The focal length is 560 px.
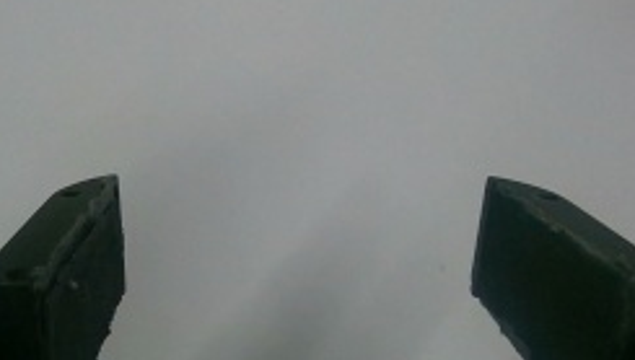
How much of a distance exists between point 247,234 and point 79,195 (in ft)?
0.323

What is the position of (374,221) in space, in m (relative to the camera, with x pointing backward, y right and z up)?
(-0.194, 0.019, -0.014)

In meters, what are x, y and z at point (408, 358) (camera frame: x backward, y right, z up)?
(-0.172, 0.026, -0.053)

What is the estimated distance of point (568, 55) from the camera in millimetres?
253

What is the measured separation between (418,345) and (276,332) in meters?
0.044

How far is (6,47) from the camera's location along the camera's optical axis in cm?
20.5

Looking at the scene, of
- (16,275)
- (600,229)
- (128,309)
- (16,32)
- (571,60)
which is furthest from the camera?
(571,60)

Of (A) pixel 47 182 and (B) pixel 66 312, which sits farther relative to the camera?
(A) pixel 47 182

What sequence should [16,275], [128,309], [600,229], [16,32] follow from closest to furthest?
[16,275]
[600,229]
[128,309]
[16,32]

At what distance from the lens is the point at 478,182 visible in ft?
0.691

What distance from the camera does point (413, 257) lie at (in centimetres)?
19.0

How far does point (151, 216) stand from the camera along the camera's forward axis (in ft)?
0.592

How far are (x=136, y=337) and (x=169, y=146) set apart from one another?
0.068 metres

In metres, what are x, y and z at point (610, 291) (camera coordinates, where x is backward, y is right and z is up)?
(-0.076, 0.037, -0.014)

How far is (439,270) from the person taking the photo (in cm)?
18.9

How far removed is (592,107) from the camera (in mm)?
239

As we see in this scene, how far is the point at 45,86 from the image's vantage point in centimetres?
19.9

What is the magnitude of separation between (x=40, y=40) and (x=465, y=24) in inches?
7.00

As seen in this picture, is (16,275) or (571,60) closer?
(16,275)

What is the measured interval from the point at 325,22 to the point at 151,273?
0.427 feet

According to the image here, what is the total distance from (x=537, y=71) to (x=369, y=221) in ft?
0.351

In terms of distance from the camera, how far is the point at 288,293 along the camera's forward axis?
0.175m

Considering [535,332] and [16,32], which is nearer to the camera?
[535,332]
